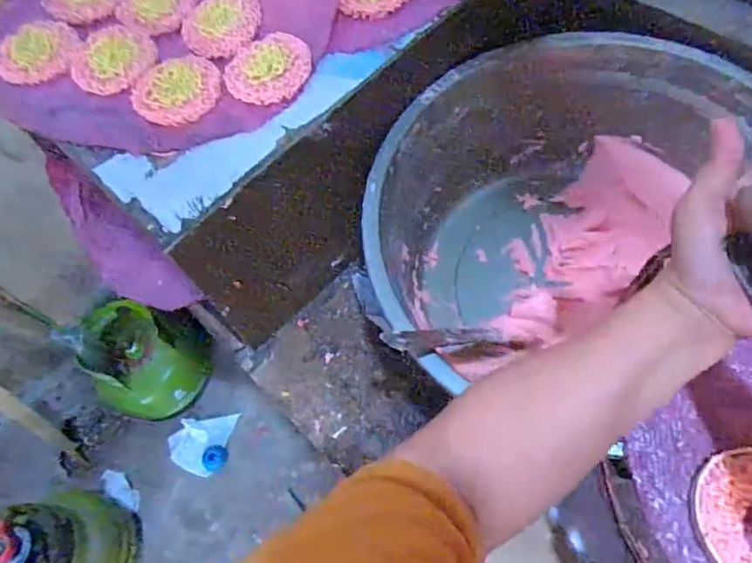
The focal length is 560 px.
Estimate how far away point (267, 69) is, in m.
0.489
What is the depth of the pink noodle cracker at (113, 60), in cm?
52.4
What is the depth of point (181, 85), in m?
0.491
